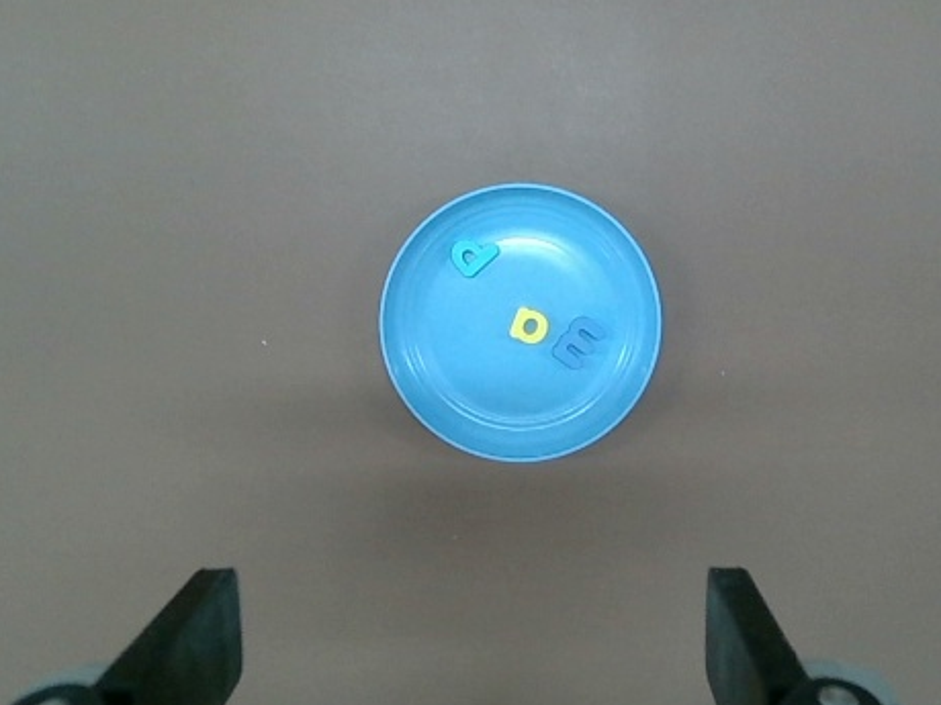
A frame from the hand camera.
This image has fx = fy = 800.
The estimated width of the blue plate is 19.8 centimetres.
The photo places the blue plate at a depth of 57.7 centimetres.
